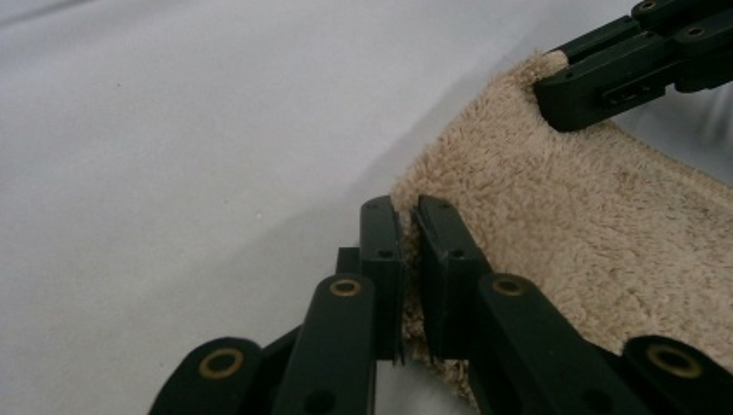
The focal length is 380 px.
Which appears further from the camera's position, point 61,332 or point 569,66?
point 569,66

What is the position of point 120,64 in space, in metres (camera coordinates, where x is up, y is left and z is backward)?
(0.046, 0.079, -0.119)

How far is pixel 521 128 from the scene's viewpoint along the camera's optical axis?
0.408 feet

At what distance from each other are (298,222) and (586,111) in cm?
10.3

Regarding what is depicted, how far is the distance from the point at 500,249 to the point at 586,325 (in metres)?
0.028

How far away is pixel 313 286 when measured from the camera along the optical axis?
0.106 metres

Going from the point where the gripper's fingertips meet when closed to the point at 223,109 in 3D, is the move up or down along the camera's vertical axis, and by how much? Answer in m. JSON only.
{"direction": "up", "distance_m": 0.039}

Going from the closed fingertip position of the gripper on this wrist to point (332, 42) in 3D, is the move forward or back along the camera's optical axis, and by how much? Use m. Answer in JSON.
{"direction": "forward", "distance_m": 0.035}

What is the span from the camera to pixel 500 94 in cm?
12.8

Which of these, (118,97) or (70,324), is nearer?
(70,324)

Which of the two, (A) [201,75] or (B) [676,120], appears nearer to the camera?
(A) [201,75]

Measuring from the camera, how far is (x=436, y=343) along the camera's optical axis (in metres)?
0.077

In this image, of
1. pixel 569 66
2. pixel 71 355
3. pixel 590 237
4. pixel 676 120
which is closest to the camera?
pixel 71 355

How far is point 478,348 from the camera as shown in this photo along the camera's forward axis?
0.070 metres

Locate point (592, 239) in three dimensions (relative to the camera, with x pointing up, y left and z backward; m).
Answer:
(-0.009, -0.065, -0.108)

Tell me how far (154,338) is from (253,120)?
0.070 metres

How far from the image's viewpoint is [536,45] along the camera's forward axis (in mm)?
186

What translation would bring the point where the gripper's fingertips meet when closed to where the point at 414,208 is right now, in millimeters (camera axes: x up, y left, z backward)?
(7, -3, 17)

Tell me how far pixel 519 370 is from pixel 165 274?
8.6 cm

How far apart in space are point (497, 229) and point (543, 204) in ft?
0.066

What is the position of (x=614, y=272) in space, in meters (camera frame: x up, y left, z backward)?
(-0.018, -0.068, -0.103)

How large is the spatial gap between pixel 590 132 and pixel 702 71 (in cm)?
3.5

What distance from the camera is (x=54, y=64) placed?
113 millimetres

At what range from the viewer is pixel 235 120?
12.2 cm

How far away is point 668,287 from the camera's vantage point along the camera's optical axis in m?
0.103

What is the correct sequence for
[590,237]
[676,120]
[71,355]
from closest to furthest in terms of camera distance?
1. [71,355]
2. [590,237]
3. [676,120]

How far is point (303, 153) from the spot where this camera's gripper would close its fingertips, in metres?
0.041
